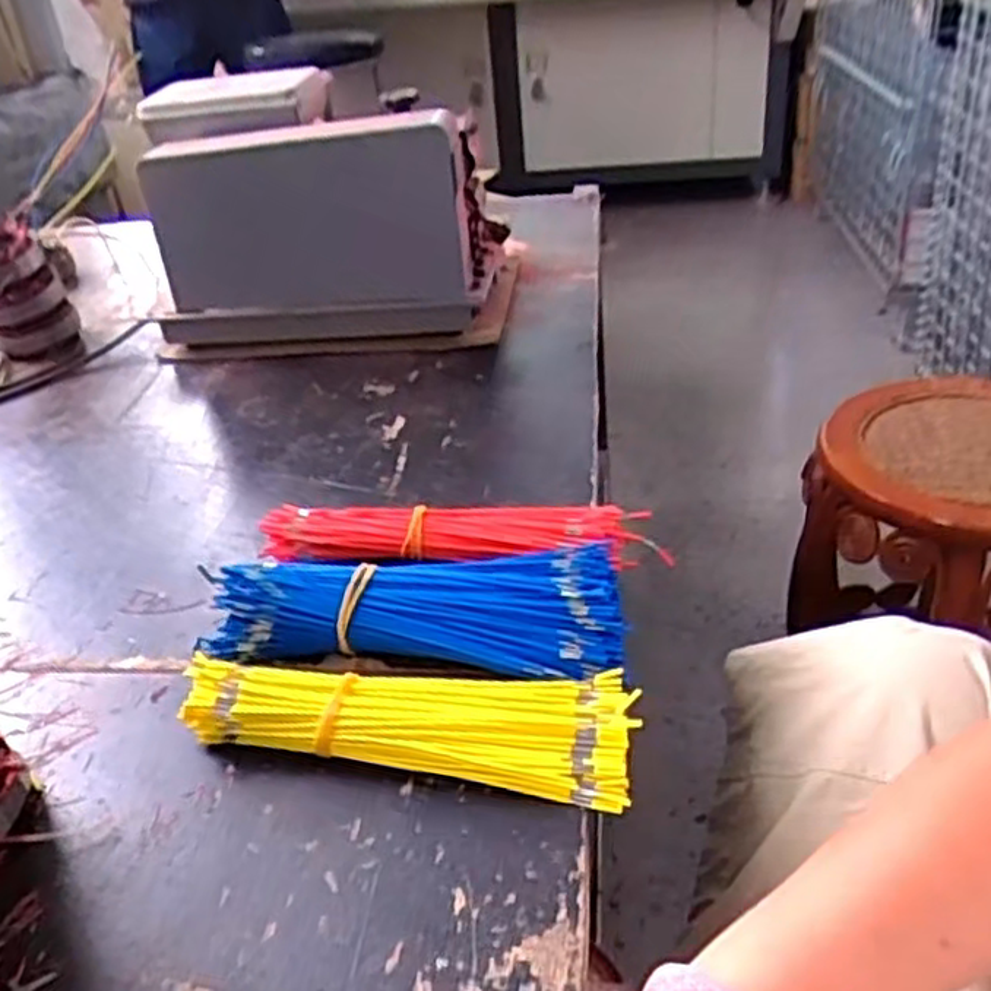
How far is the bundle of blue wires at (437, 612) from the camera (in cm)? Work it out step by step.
Endpoints: (197, 644), (624, 620)
Real size ≈ 25.7 cm
Size in pixels = √((624 − 197)² + (644 − 620)²) = 428 px
Focal length ≈ 950 px
Depth = focal length × real size / size in pixels = 950 × 25.7 / 428 = 57.0 cm
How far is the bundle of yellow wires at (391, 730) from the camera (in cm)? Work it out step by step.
Endpoints: (186, 675), (630, 745)
Real size ≈ 24.0 cm
Size in pixels = √((630 − 186)² + (745 − 675)²) = 449 px
Depth = focal length × real size / size in pixels = 950 × 24.0 / 449 = 50.8 cm
